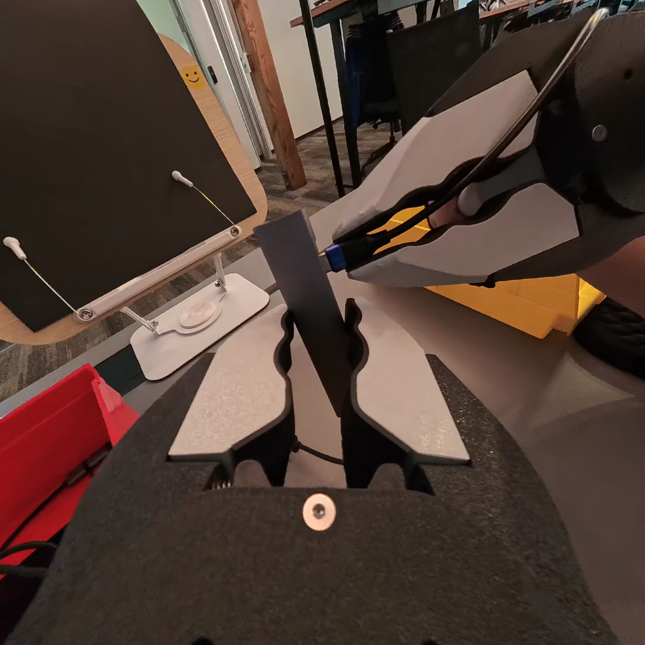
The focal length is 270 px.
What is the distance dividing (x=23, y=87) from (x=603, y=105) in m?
0.450

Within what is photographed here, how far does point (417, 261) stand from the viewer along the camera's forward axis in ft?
0.347

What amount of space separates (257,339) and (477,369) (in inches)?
11.02

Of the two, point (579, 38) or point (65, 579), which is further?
point (579, 38)

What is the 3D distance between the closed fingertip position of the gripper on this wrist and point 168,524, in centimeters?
10.9

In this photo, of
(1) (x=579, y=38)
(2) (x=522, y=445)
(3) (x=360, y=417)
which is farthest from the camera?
(2) (x=522, y=445)

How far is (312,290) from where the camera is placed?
0.115 meters

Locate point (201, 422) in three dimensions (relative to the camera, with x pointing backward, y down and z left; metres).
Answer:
(-0.069, 0.026, 0.031)

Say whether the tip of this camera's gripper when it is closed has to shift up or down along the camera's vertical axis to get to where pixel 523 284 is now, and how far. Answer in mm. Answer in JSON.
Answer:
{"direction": "up", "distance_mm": 30}

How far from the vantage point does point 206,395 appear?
76 mm

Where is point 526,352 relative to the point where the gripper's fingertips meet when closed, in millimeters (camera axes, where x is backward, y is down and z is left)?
(-152, 42, -224)

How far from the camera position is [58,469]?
11.90 inches

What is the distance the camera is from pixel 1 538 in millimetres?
282

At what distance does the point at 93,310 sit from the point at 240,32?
10.022ft

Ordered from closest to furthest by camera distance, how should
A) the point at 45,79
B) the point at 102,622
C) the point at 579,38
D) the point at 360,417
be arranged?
1. the point at 102,622
2. the point at 360,417
3. the point at 579,38
4. the point at 45,79

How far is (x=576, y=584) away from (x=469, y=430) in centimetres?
2.9

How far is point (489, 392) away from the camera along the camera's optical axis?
275 mm

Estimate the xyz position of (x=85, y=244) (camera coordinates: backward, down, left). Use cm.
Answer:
(-29.3, -8.5, 25.6)

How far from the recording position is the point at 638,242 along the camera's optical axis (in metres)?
0.179

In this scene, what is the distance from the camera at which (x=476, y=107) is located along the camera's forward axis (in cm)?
10.1

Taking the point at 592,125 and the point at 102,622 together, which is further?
the point at 592,125

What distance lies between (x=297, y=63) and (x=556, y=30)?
5712 millimetres

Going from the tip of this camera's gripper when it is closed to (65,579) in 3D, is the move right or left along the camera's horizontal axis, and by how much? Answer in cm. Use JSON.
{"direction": "left", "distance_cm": 4.1}

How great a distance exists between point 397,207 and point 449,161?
26 mm

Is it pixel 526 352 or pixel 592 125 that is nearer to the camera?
pixel 592 125

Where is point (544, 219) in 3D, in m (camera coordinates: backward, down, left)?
(-0.108, -0.041, -0.088)

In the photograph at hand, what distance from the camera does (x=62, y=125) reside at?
0.276 metres
